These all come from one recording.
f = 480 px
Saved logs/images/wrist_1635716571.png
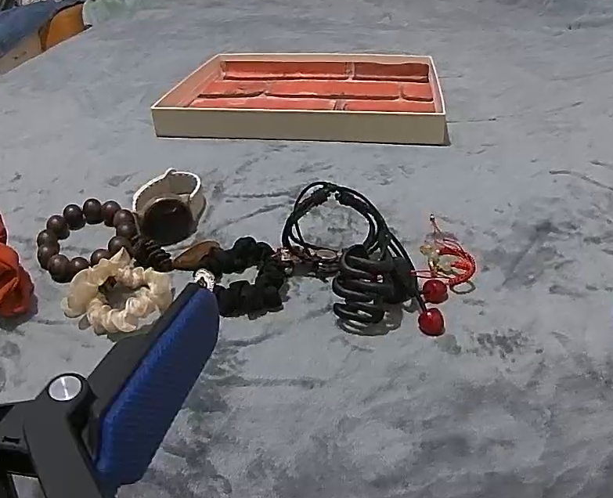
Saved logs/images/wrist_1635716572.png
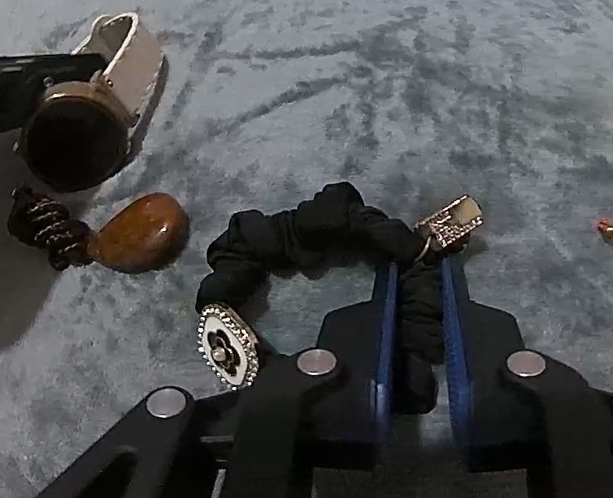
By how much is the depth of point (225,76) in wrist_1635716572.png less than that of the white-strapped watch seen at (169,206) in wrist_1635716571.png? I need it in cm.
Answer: 19.5 centimeters
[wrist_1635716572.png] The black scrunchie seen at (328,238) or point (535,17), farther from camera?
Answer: Point (535,17)
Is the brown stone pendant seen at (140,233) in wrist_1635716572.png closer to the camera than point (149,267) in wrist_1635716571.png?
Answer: Yes
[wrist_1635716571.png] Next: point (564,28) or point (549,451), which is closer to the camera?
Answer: Point (549,451)
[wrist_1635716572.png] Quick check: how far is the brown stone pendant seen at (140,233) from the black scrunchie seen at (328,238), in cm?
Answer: 5.8 centimeters
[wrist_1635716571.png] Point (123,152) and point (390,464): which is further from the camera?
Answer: Point (123,152)
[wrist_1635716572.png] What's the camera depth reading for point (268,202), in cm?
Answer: 14.4 centimeters
